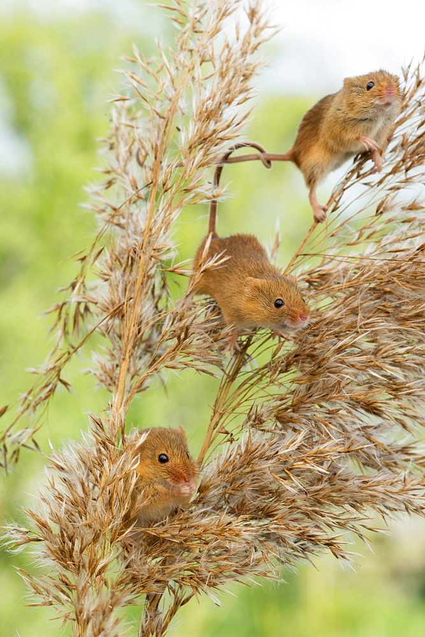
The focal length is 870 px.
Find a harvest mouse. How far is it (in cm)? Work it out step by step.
Pixel: (248, 283)
Endpoints: (210, 202), (283, 334)
Size in the image = √((283 - 210)² + (334 - 202)²) = 151 px
Actual size ≈ 6.2 cm
Depth = focal length · actual size / size in the image = 870 · 6.2 / 151 = 35.7 cm
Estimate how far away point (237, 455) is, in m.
0.308
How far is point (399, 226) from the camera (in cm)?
34.6
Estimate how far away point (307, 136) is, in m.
0.397
